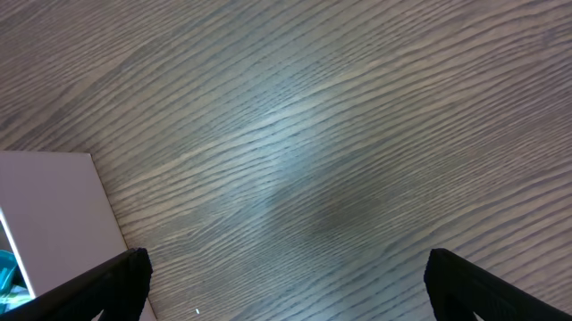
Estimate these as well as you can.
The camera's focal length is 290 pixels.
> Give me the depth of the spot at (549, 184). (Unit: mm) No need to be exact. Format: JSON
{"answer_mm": 269}
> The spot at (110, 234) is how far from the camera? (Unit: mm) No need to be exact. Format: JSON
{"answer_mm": 277}
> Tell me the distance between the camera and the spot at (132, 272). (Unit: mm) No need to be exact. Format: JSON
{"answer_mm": 86}
